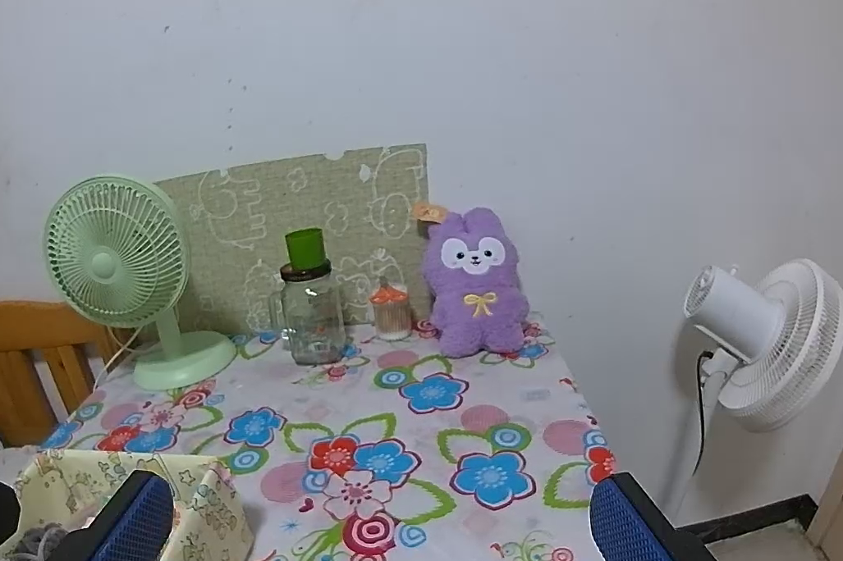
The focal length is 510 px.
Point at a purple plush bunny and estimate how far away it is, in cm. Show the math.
Location: (477, 284)
Edges: (430, 291), (520, 277)
Size in the image = √((520 − 430)² + (291 − 277)²) = 91 px
Physical size ≈ 13.0 cm
Distance from the camera = focal length × physical size ÷ size in the image = 510 × 13.0 ÷ 91 = 72.9 cm
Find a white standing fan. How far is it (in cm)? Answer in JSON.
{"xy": [767, 345], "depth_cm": 59.9}
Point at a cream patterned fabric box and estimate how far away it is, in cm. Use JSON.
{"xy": [188, 558], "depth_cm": 29.6}
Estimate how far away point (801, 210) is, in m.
0.698
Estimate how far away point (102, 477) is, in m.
0.389
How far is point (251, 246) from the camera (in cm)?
80.2
